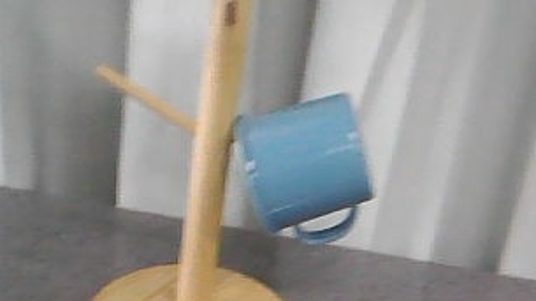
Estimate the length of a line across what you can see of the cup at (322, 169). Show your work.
True span ≈ 6.7 cm
Opposite edges: (249, 187), (364, 160)
Span in the image = √((364 - 249)² + (187 - 160)²) = 118 px
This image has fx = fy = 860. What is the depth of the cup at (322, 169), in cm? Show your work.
Depth = focal length · true span / span in the image = 860 · 6.7 / 118 = 48.8 cm
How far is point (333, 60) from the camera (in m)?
0.65
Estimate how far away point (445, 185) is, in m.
0.68
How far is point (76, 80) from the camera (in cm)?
68.6
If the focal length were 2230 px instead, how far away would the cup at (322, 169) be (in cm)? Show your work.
Depth = focal length · true span / span in the image = 2230 · 6.7 / 118 = 126.6 cm
